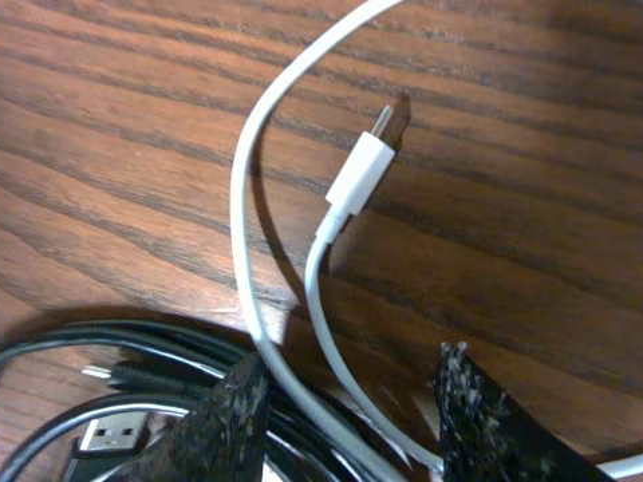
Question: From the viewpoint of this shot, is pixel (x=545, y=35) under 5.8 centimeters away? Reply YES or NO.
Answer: NO

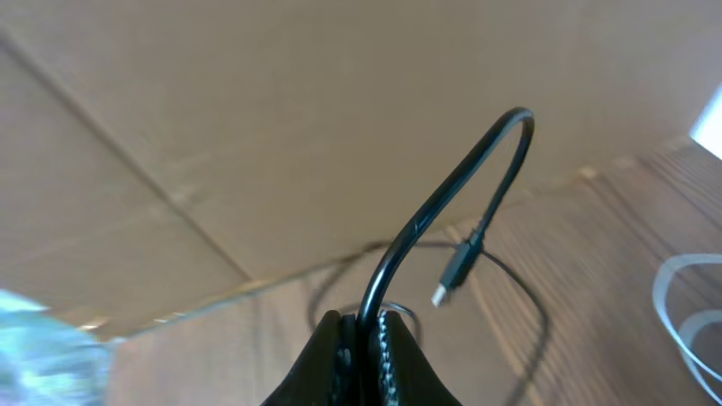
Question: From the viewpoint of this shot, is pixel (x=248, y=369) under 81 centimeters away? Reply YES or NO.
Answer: YES

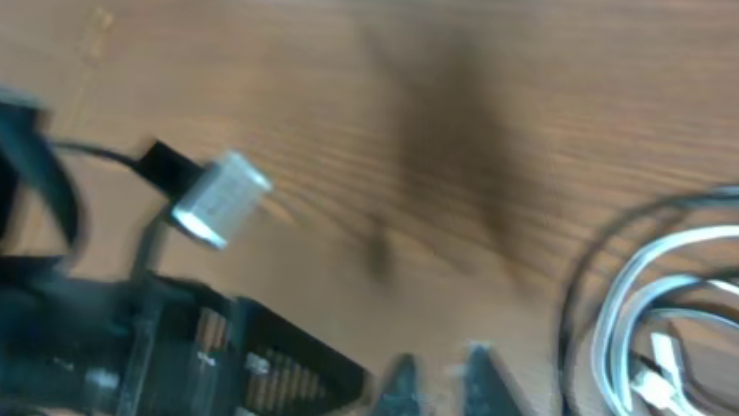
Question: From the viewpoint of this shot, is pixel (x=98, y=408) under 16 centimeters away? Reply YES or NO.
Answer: NO

